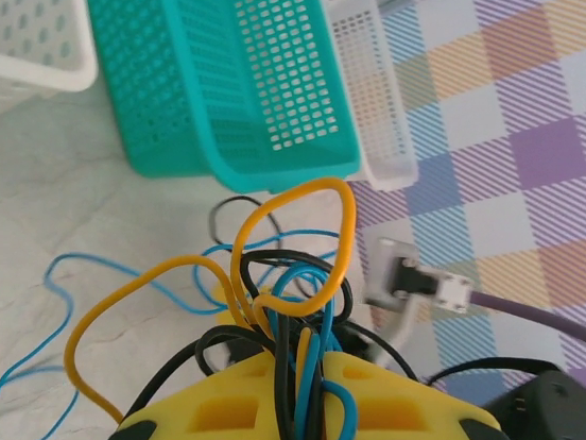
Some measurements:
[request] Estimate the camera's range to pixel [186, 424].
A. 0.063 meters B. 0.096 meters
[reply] A
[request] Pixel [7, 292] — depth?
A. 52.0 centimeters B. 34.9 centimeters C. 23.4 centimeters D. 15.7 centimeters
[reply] C
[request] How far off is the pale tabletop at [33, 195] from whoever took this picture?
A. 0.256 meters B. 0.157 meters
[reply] A
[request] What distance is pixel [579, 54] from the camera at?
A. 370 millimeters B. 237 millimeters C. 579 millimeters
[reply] C
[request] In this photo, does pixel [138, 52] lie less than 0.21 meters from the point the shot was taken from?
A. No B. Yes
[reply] A
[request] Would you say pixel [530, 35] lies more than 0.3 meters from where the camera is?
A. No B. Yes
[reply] B
